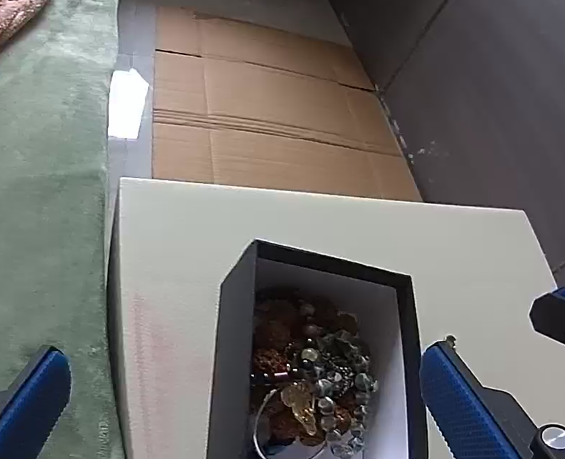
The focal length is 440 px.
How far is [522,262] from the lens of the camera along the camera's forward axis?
422 mm

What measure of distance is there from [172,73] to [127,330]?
93.6 cm

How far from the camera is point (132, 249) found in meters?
0.262

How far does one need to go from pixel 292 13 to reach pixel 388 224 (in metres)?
1.321

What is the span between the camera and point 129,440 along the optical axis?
205 millimetres

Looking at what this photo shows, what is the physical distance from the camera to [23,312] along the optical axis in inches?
8.50

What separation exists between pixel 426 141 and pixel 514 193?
332 mm

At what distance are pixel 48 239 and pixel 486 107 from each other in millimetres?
984

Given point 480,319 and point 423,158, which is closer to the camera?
point 480,319

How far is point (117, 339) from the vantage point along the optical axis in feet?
0.779

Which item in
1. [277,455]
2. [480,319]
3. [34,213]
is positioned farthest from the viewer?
[480,319]

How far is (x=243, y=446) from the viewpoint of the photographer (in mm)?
176

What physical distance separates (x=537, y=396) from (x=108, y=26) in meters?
0.557

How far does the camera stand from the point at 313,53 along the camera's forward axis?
4.380 ft

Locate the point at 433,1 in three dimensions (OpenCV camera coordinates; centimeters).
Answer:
(44.4, -64.1, 108.2)

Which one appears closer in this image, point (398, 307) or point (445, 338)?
point (398, 307)

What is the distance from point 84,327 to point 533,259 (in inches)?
17.42

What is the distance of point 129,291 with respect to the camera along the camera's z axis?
0.811ft

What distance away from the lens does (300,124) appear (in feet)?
3.637

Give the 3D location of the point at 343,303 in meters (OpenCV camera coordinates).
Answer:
(0.039, 0.047, 0.275)

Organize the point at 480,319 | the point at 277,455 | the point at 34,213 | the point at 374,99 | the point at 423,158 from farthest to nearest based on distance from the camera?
the point at 374,99 → the point at 423,158 → the point at 480,319 → the point at 34,213 → the point at 277,455

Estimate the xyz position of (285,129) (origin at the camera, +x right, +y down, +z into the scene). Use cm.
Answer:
(0.8, -24.7, 107.4)

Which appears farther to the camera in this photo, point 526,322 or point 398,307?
point 526,322
